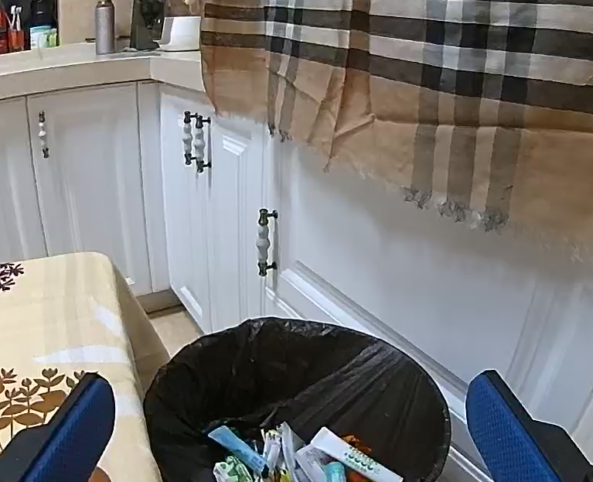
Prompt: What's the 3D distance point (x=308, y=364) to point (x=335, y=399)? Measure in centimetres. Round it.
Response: 5 centimetres

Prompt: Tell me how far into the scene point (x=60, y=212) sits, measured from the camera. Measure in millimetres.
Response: 1161 millimetres

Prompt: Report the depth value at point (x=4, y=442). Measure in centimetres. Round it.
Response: 25 centimetres

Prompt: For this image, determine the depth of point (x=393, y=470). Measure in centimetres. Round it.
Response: 42 centimetres

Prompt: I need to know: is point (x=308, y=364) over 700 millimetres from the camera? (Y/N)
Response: N

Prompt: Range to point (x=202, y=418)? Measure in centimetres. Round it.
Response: 47 centimetres

